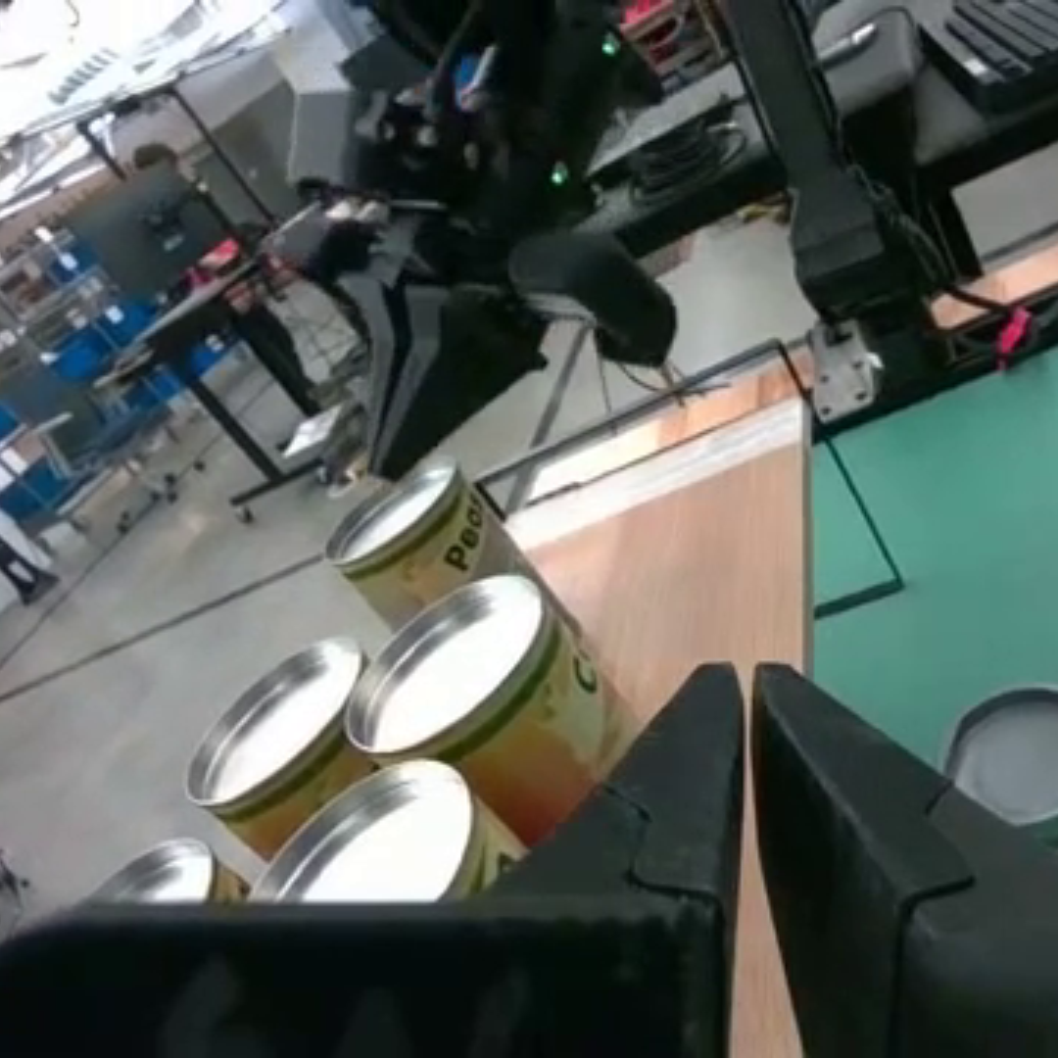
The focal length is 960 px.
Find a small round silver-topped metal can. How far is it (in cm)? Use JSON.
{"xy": [274, 762], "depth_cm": 27.8}
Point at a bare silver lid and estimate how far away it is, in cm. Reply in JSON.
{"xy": [451, 659], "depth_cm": 27.5}
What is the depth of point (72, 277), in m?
5.03
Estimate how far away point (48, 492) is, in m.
5.32
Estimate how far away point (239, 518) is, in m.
4.59
